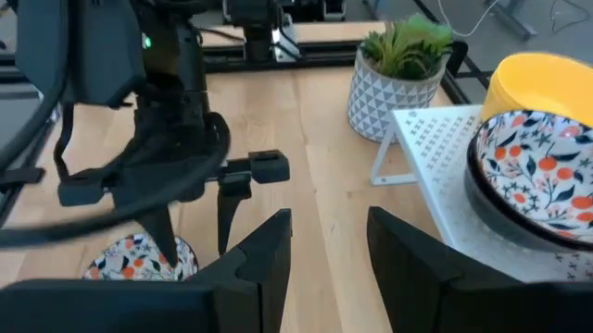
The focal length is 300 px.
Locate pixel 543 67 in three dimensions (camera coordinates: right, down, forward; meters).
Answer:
(0.272, -0.112, 0.332)

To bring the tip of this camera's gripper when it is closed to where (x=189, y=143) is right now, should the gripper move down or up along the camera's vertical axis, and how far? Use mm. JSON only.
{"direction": "up", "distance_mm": 36}

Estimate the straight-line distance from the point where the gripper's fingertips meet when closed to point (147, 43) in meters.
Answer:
0.143

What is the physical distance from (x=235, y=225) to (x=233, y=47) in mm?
398

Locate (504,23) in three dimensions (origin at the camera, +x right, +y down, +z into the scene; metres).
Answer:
(1.726, -1.220, 2.500)

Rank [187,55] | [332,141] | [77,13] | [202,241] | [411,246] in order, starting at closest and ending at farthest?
[411,246]
[77,13]
[187,55]
[202,241]
[332,141]

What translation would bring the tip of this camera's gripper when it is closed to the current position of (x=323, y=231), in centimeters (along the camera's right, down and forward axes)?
(2.3, 6.6, 29.6)

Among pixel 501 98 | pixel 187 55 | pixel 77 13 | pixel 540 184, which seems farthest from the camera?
pixel 501 98

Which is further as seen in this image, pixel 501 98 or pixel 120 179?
pixel 501 98

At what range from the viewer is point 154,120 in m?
0.223

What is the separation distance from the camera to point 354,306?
348 millimetres

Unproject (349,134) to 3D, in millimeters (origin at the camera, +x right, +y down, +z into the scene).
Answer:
(87, -58, 516)

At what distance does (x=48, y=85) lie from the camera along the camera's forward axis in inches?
6.05

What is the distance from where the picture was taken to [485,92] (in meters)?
1.934

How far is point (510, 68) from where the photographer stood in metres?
0.331

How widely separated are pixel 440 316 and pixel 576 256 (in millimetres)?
286

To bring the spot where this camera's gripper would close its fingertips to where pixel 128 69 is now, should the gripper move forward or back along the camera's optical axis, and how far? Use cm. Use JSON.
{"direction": "forward", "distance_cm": 4.5}

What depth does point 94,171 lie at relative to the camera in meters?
0.243

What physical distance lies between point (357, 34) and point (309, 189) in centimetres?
44.2

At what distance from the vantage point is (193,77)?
235 mm

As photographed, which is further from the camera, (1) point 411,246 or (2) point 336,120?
(2) point 336,120

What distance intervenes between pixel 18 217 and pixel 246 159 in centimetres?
36.2

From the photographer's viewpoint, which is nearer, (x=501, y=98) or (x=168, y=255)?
(x=168, y=255)

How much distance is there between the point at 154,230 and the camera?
259 millimetres

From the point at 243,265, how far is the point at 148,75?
156mm

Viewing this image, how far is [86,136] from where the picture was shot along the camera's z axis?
0.495 m

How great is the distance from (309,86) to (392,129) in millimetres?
273
